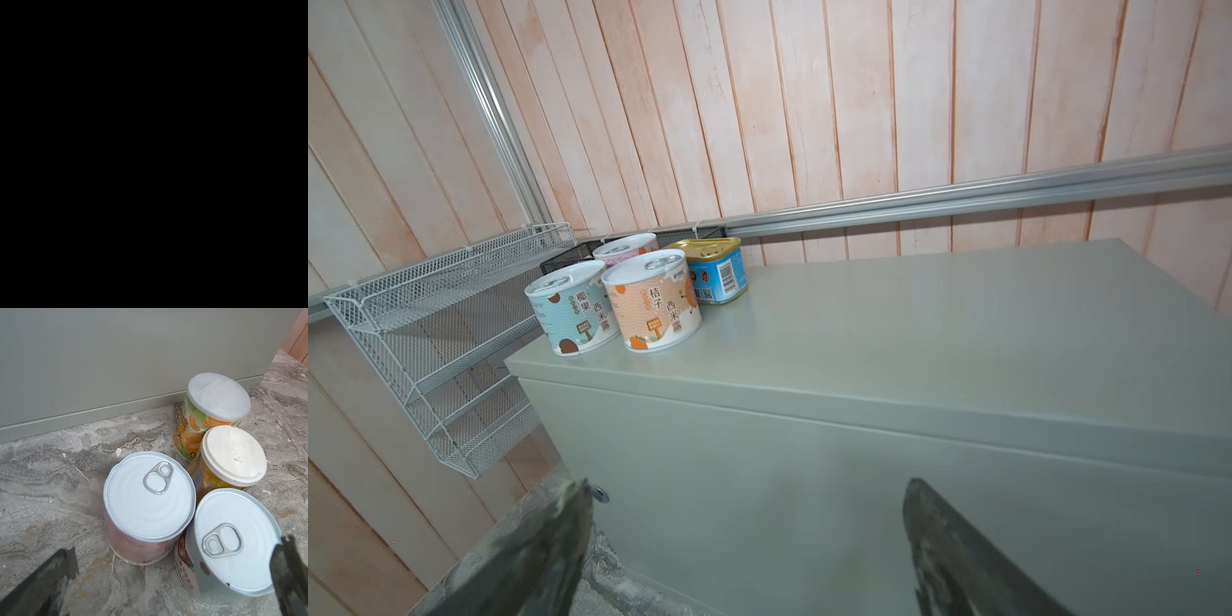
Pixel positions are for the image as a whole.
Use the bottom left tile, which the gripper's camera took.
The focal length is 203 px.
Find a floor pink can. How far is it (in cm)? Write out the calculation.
Pixel: (148, 496)
Endpoints: (104, 510), (195, 506)
Size in the image = sqrt((195 - 104)^2 + (510 - 506)^2) = 91 px
Real size ≈ 7.0 cm
Depth = focal length * real size / size in the image = 203 * 7.0 / 91 = 15.6 cm
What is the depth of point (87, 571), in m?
0.173
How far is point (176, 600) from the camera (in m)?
0.173
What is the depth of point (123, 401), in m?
0.284
